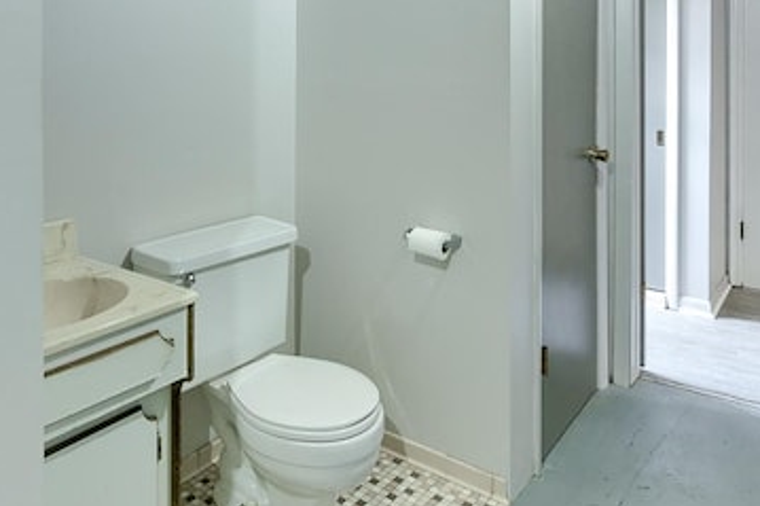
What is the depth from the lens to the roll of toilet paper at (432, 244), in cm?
215.8
